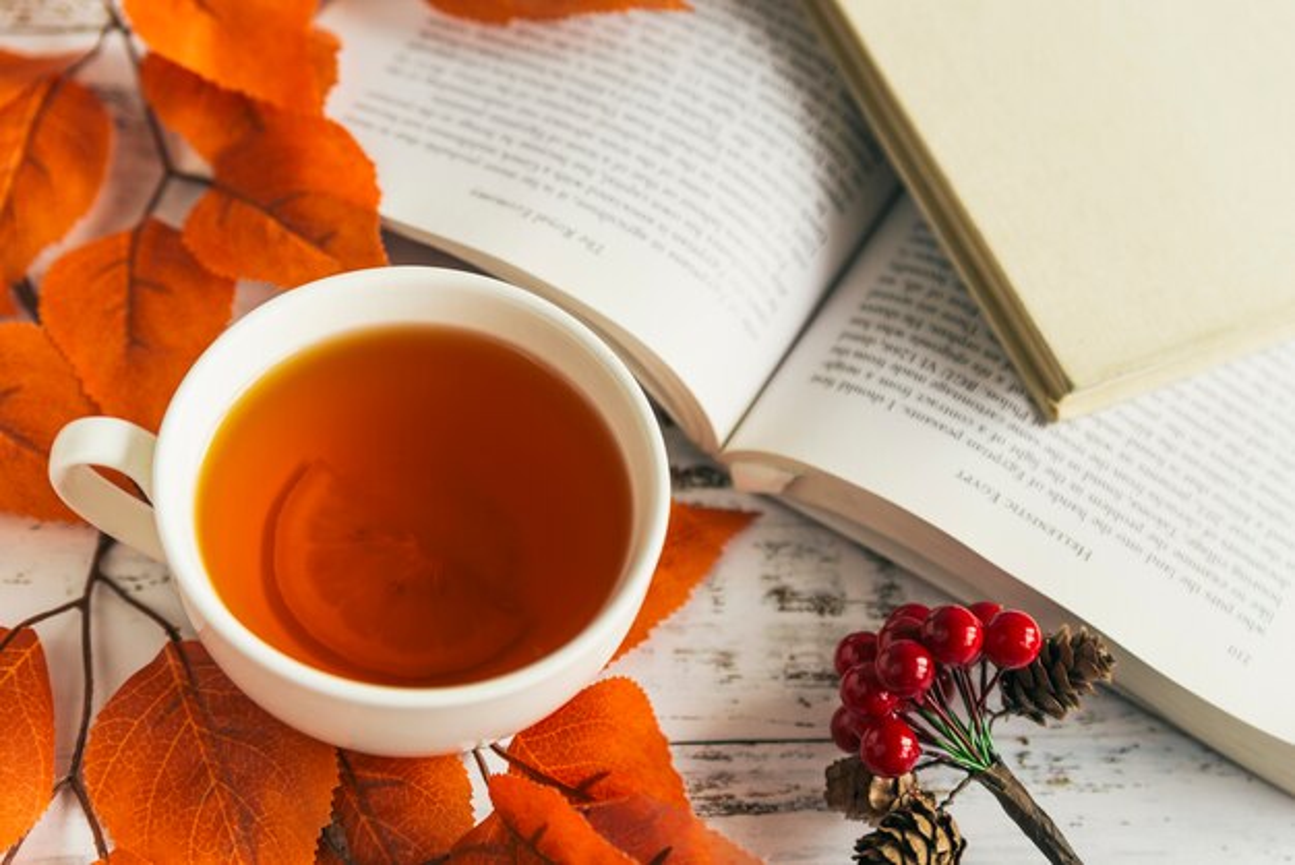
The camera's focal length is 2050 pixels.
- the white ceramic cup width: 3.5 inches
- longest extent of the lemon slice in tea: 2.1 inches
- required jaw opening for the orange leaf at (133, 317): 1.6 inches
- the red berry cluster width estimate: 1.8 inches
